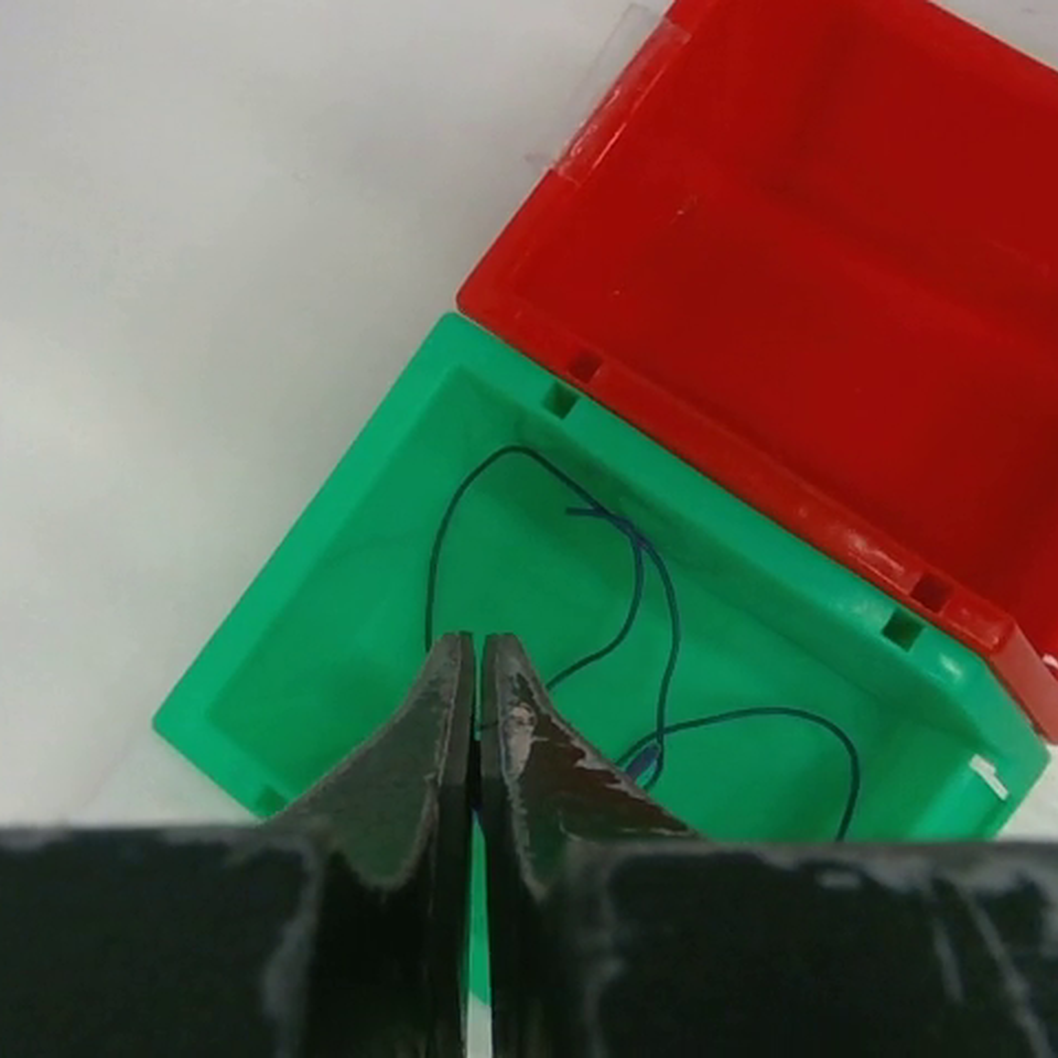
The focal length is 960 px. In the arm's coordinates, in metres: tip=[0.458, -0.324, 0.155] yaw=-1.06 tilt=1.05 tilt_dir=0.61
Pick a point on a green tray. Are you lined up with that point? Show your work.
Green tray: at (955, 765)
Where the gripper would land if lowered vertically: (569, 667)
Offset right in the picture ≈ 0.096 m
Offset up in the picture ≈ -0.025 m
Picture right, in the arm's axes = (cos(yaw), sin(yaw)) = (cos(-1.06), sin(-1.06)) = (0.489, -0.872)
Picture up, in the arm's axes = (-sin(yaw), cos(yaw)) = (0.872, 0.489)
Move = offset right × picture right + offset up × picture up = 0.096 × (0.489, -0.872) + (-0.025) × (0.872, 0.489) = (0.025, -0.096) m
Target = tip + move = (0.458, -0.324) + (0.025, -0.096) = (0.483, -0.420) m
Distance to move = √(0.025² + (-0.096)²) = 0.099 m
Lined up (within 0.02 m)? 0.099 ≥ 0.02, so no
